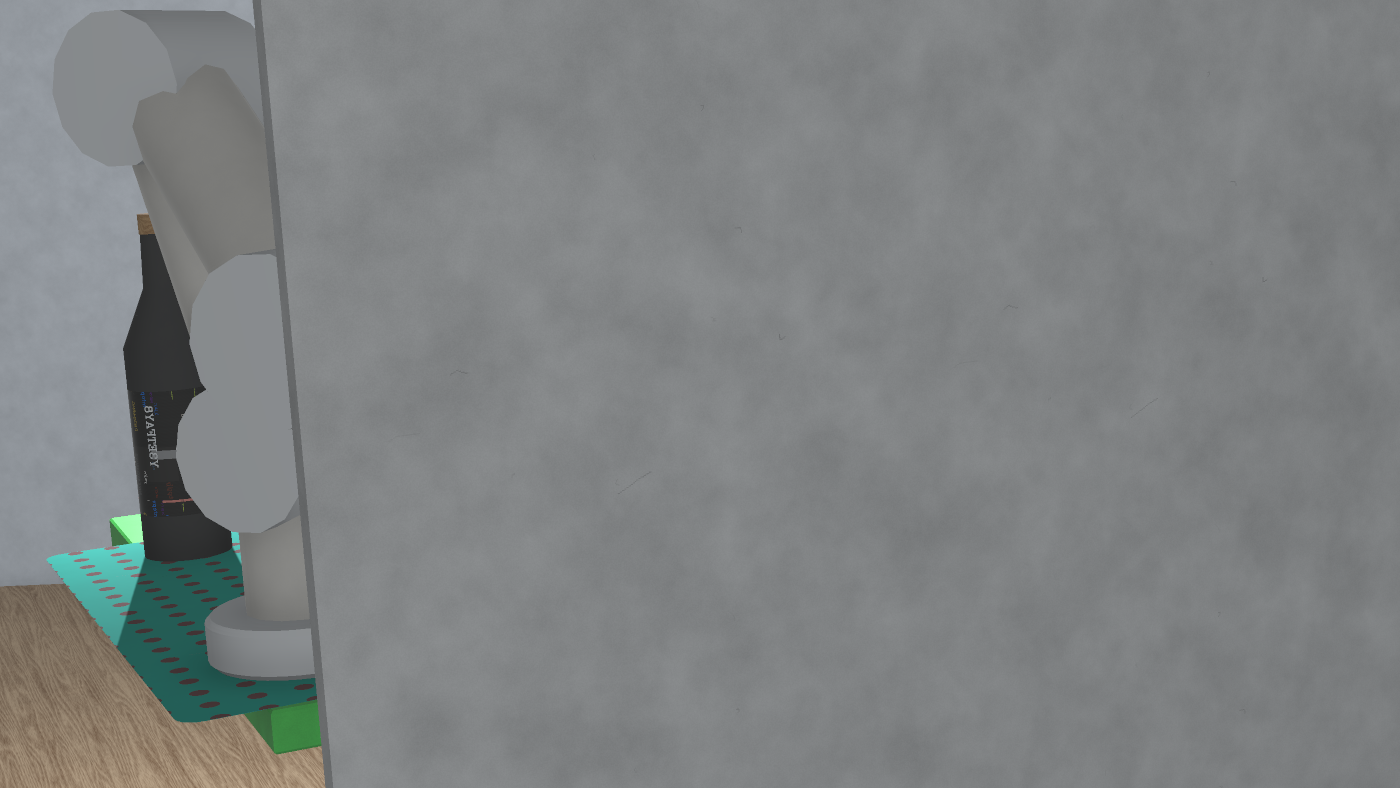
Okay, the bottle near column 159, row 414 versus pixel column 1351, row 471: which one's closer to the camera? Return JSON.
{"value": "pixel column 1351, row 471"}
Depth check: is pixel column 143, row 508 in front of pixel column 1034, row 558 from the camera's point of view? Return JSON.
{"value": false}
Give me the range from the camera to pixel column 195, row 349. Report lengths in feet. Round it. Return JSON.
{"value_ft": 4}
Distance of pixel column 1246, row 748 from the lens (feet)? Round it. Return JSON.
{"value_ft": 4}
Tell me how far into the scene pixel column 163, row 348 sits, measured from the camera. Report lengths in feet. Round it. Return JSON.
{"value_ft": 6}
